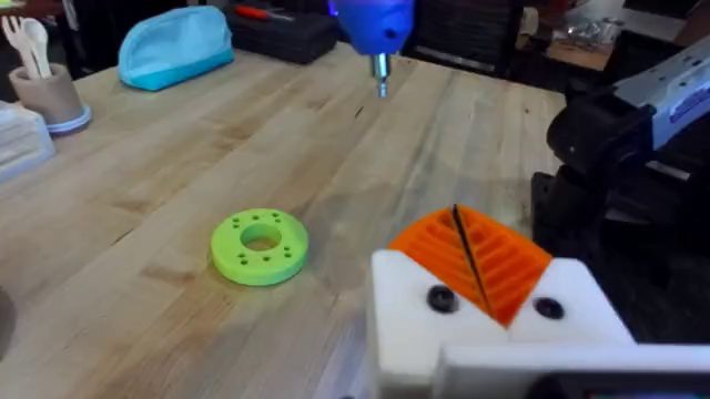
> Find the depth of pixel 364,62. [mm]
859 millimeters
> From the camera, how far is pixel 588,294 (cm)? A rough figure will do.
12 centimeters
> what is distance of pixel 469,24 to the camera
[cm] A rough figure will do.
164 centimeters
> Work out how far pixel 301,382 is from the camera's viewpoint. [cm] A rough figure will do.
29 centimeters
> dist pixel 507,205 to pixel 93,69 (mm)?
2763 millimeters
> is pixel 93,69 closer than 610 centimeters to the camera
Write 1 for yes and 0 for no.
1
